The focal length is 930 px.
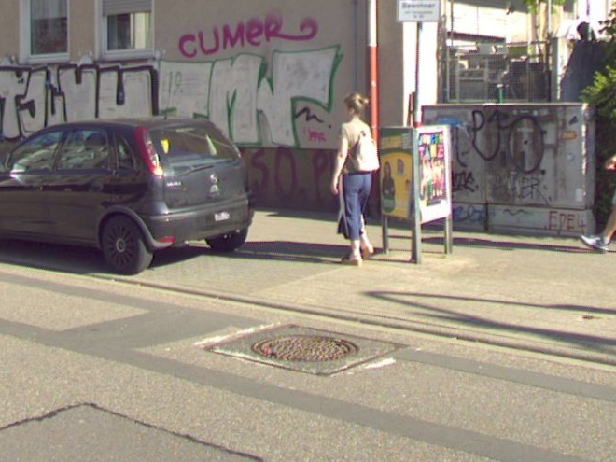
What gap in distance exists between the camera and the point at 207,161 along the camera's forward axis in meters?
9.20

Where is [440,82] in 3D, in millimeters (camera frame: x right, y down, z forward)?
(1727, -1912, 12387)

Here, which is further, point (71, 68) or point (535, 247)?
point (71, 68)

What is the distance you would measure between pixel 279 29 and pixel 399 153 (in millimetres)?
4223

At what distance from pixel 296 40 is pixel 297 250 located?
12.3ft

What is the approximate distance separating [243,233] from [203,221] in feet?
3.13

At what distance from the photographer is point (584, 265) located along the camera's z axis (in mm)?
8813

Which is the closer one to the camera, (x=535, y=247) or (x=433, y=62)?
(x=535, y=247)

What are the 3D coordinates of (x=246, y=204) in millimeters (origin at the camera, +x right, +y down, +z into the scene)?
(-610, -252, 9203)

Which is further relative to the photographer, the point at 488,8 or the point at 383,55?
the point at 488,8

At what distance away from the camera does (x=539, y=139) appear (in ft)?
34.2

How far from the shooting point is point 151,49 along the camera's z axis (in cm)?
1442

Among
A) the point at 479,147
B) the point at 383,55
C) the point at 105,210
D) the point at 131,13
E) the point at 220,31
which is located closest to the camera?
the point at 105,210

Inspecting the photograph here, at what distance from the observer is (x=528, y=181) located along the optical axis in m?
10.6

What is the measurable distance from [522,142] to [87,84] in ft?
25.4

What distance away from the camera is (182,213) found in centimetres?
872

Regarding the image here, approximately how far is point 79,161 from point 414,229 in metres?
3.99

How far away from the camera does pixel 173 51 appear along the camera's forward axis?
14.0 metres

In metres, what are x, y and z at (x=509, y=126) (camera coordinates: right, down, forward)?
(2.22, -1.14, 10.61)

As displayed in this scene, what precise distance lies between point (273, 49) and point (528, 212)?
4.24 meters

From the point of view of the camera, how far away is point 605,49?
11.9 meters

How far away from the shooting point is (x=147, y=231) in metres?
8.45

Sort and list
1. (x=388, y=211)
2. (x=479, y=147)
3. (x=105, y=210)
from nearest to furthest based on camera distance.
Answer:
(x=105, y=210), (x=388, y=211), (x=479, y=147)
